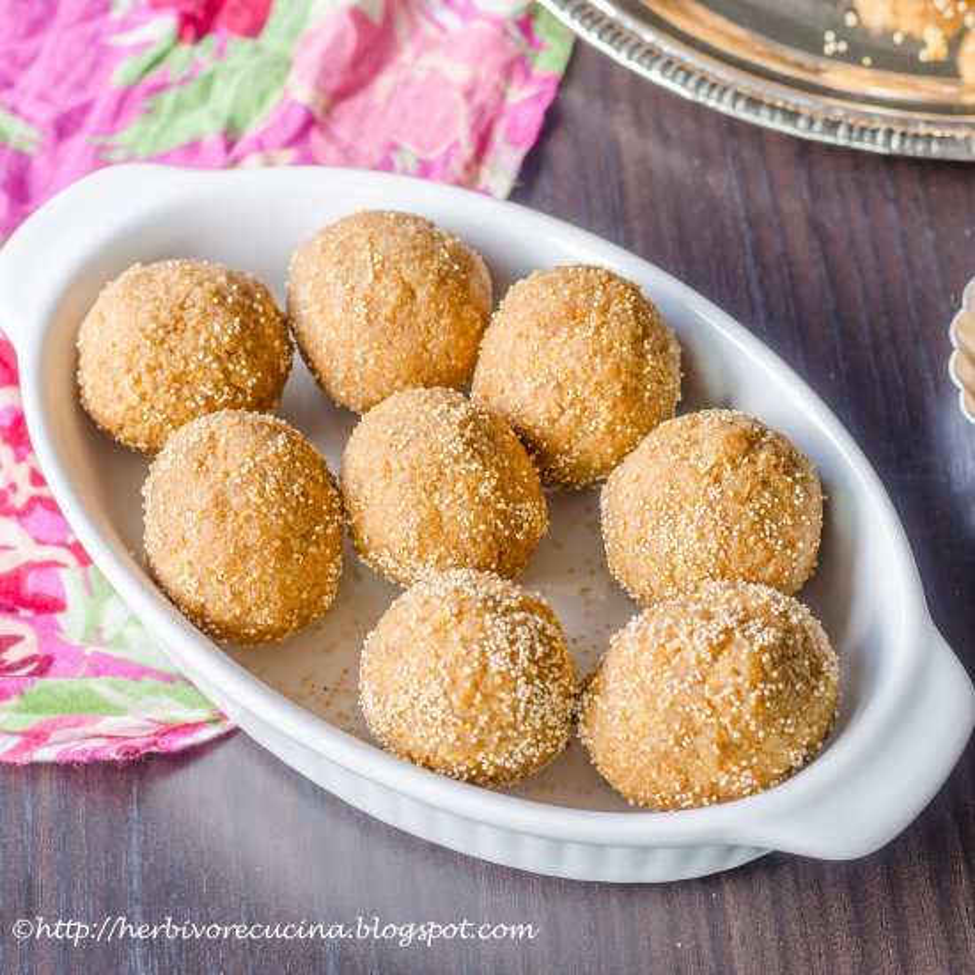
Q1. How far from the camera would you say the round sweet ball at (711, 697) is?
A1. 36.1 cm or so.

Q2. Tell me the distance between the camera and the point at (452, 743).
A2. I'd say 36.5 cm.

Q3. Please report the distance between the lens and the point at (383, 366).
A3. Close to 42.1 cm.

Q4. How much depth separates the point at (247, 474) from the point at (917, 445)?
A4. 8.0 cm more distance.

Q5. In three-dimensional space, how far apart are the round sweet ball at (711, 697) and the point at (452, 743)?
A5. Roughly 4.7 cm.

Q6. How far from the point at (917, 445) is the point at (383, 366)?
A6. About 13.0 cm, straight-line.

